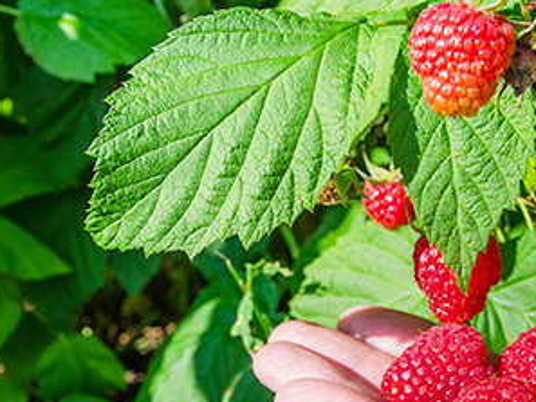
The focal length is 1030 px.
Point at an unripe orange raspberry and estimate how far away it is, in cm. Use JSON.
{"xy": [461, 56], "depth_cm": 16.3}
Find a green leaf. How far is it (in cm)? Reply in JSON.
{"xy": [226, 128], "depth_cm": 18.4}
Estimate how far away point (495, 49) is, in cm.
16.6
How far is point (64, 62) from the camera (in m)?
0.290
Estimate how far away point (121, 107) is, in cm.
18.0
